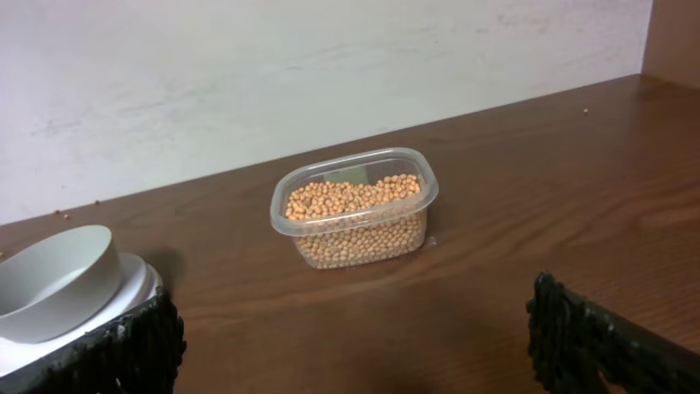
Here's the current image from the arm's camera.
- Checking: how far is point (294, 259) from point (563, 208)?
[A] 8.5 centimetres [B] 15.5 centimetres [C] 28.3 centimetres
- [C] 28.3 centimetres
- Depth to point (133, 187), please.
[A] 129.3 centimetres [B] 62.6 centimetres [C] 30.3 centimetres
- [B] 62.6 centimetres
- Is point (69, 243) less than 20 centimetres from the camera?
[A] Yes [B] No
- [B] No
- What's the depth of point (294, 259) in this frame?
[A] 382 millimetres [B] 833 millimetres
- [A] 382 millimetres
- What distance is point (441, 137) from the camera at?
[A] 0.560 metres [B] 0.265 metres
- [A] 0.560 metres
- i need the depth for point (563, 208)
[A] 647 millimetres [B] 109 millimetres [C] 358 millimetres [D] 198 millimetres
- [C] 358 millimetres
